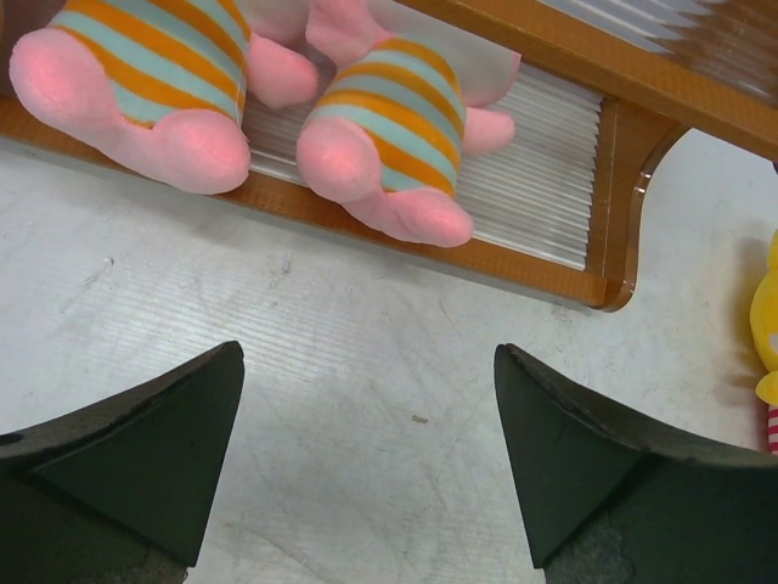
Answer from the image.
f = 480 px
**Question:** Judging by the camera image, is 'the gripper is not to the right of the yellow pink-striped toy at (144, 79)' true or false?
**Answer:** false

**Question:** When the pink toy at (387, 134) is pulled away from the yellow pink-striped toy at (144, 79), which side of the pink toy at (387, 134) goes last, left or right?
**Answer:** left

